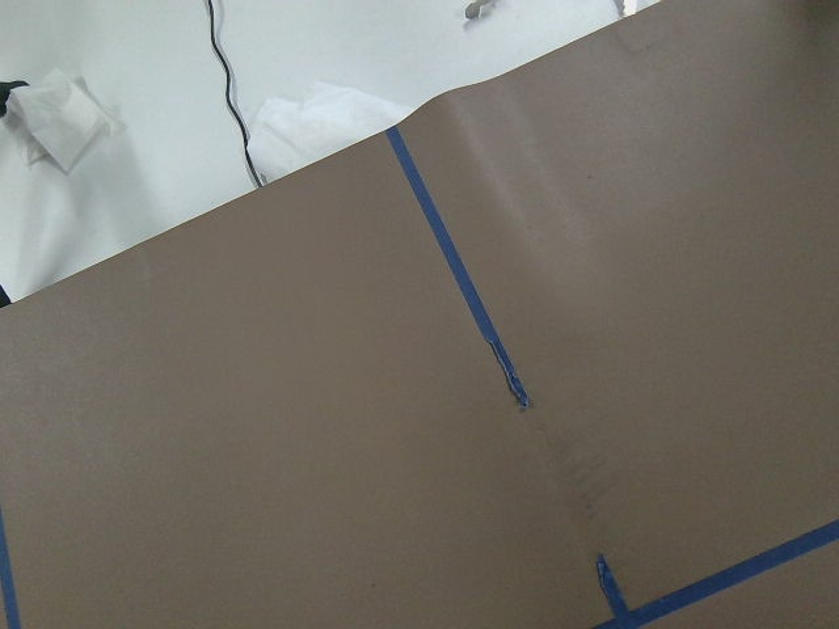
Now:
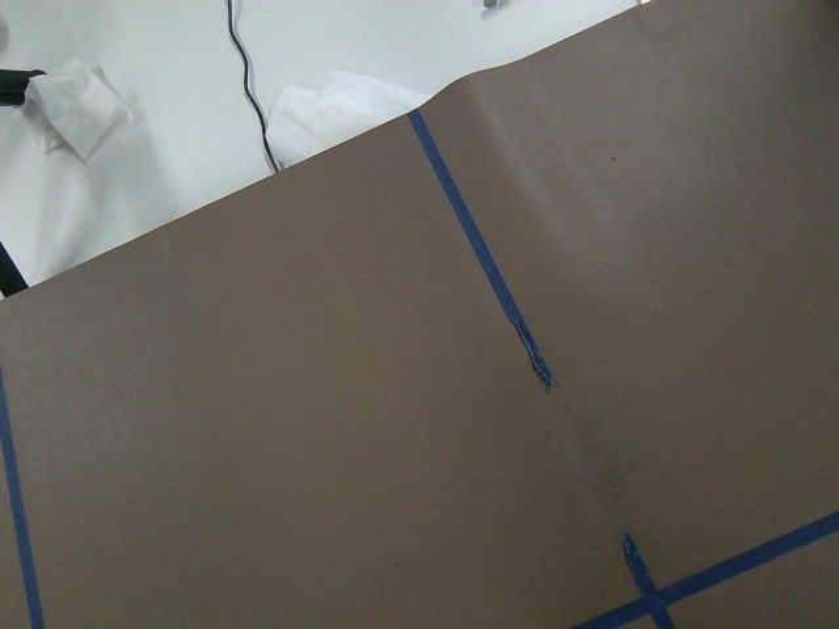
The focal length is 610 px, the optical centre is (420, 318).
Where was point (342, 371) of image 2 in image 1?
[320, 391]
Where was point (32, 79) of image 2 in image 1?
[13, 90]
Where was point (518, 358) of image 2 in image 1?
[494, 378]
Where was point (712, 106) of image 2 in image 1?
[688, 125]
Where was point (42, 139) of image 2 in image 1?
[24, 150]
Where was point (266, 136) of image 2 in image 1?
[248, 150]
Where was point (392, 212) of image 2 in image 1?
[370, 231]
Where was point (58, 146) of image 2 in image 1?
[40, 157]
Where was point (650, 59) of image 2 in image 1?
[628, 77]
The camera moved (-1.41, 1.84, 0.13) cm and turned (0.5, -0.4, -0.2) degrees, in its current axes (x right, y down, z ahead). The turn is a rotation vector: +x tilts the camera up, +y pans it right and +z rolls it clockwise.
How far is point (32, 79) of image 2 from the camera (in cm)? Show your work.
In image 1: (13, 90)
Lens distortion: small
With the camera's turn undone = (13, 90) rotated by (-0.5, 0.4, 0.2) degrees = (21, 96)
Shift in y = 96 − 79 = 17 px
Pixels from centre = 96 − 318 = -222 px
Depth = (focal length × move down − pixels from centre × move ahead) ÷ shift = (610 × 1.84 − (-222) × 0.13) ÷ 17 = (1122.4 − (-28.86)) ÷ 17 = 1151.26 ÷ 17 = 67.7 cm
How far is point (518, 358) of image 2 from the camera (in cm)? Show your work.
In image 1: (494, 378)
Lens distortion: small
With the camera's turn undone = (494, 378) rotated by (-0.5, 0.4, 0.2) degrees = (498, 384)
Shift in y = 384 − 358 = 26 px
Pixels from centre = 384 − 318 = 66 px
Depth = (focal length × move down − pixels from centre × move ahead) ÷ shift = (610 × 1.84 − 66 × 0.13) ÷ 26 = (1122.4 − 8.58) ÷ 26 = 1113.82 ÷ 26 = 42.8 cm
